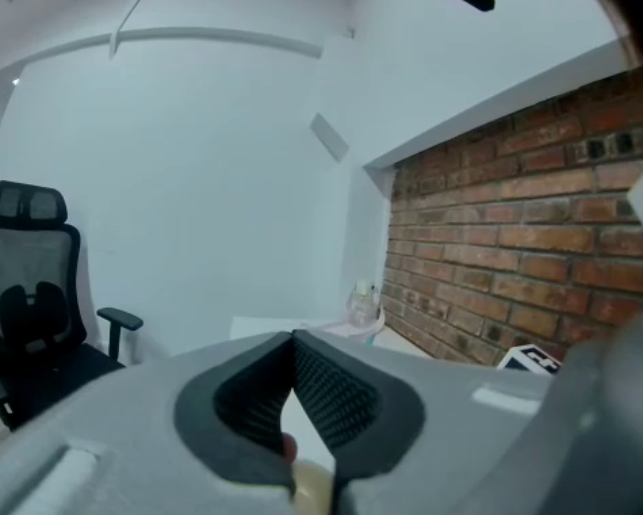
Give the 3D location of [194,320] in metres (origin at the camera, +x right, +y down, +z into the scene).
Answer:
(-0.559, 0.298, 0.803)

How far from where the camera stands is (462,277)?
544 mm

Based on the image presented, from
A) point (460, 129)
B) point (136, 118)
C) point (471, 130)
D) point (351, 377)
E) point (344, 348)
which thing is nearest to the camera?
point (351, 377)

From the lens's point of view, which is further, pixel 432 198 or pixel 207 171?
pixel 207 171

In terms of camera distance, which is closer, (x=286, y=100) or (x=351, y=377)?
(x=351, y=377)

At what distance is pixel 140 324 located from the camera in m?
0.615

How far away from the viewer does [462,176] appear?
54.1 cm

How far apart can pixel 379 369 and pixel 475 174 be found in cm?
65.8

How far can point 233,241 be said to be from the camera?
82.1cm

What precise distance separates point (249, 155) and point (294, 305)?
0.714 meters

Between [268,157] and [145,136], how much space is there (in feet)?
1.981

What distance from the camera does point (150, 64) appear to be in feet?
1.786

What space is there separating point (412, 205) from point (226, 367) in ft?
2.704

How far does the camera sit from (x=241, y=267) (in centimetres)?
84.3

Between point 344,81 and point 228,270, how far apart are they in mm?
1027

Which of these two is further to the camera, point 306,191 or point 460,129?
point 306,191

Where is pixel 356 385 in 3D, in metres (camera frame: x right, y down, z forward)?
(0.013, 0.046, 0.069)

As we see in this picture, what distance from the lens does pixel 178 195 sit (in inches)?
28.41

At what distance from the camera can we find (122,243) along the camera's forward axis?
2.171ft

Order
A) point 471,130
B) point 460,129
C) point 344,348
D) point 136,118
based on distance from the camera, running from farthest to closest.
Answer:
point 136,118, point 471,130, point 460,129, point 344,348

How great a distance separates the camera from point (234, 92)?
2.385ft

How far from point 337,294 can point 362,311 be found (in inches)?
5.12

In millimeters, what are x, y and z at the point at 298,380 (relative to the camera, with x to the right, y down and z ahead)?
(-11, 66, 103)
